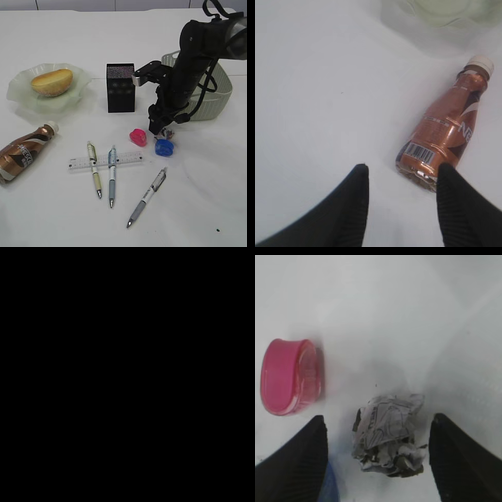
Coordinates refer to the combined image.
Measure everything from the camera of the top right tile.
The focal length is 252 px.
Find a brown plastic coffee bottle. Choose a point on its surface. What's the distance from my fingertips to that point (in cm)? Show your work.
Where the fingertips would meet: pixel (403, 181), depth ≈ 12.0 cm
Brown plastic coffee bottle: pixel (442, 136), depth ≈ 24.3 cm
Ahead = object depth - fingertip depth = 24.3 - 12.0 = 12.3 cm
Right of the fingertips ≈ 4.0 cm
Down from the fingertips ≈ -1.1 cm
Distance = √(ahead² + right² + down²) = √(12.3² + 4.0² + (-1.1)²) = 13.0 cm
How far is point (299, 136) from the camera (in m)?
0.29
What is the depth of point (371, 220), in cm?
26.4
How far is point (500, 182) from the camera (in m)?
0.29
